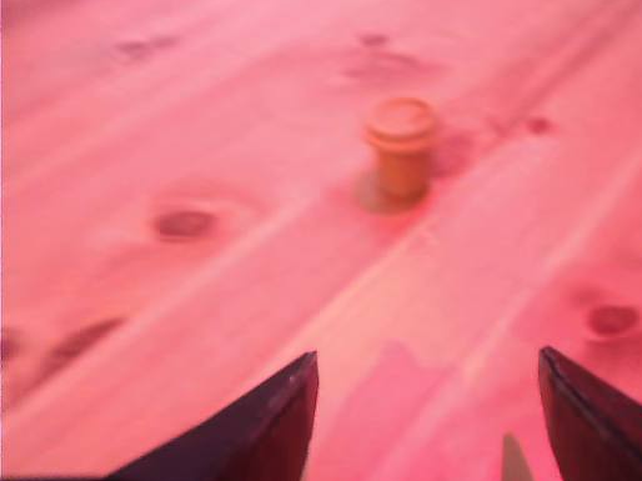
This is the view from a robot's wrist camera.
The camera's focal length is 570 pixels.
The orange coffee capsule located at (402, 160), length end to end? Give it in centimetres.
3.7 cm, roughly.
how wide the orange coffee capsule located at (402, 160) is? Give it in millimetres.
Around 22 mm across.
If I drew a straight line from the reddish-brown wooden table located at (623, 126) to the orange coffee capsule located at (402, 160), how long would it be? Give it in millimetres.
I get 105 mm.
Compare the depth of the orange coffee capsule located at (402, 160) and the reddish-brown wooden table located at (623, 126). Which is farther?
The reddish-brown wooden table is further.
